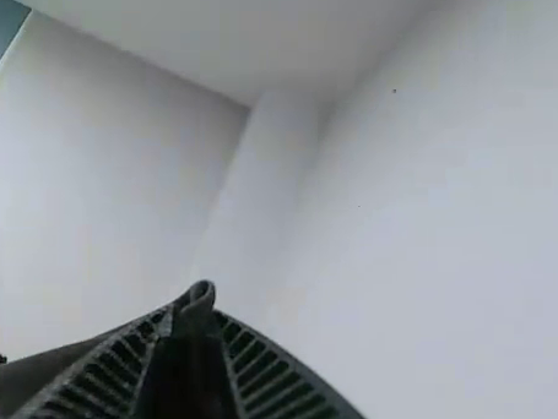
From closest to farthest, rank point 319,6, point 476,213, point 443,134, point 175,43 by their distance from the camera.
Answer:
1. point 476,213
2. point 443,134
3. point 319,6
4. point 175,43

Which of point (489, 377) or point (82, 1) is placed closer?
point (489, 377)

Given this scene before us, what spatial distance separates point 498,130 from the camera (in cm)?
103.1

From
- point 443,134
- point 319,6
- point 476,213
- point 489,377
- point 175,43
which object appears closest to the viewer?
point 489,377

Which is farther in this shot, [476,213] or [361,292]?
[361,292]

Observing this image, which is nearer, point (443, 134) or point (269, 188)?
point (443, 134)

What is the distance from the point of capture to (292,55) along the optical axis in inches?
72.97

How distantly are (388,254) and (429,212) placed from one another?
0.131 meters

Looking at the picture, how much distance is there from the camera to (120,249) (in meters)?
1.878

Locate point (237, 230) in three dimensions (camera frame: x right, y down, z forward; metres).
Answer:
(-0.137, 0.070, 1.819)

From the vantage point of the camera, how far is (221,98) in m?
2.159

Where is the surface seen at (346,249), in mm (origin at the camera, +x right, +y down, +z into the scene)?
(164, 97, 1375)

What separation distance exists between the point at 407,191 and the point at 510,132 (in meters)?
0.276

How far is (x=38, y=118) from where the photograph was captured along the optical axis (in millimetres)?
1945

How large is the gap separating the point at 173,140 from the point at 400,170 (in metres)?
1.023

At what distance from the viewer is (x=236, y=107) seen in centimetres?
216.2

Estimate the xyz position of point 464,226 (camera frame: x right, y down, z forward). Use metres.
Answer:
(0.318, 0.029, 0.995)

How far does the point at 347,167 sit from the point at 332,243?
0.257 m

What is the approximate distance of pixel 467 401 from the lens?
0.801 metres

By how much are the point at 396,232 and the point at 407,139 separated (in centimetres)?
26.5

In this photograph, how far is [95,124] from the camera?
199.9 centimetres

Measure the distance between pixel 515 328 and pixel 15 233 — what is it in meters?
1.575

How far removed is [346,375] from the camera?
1.120m
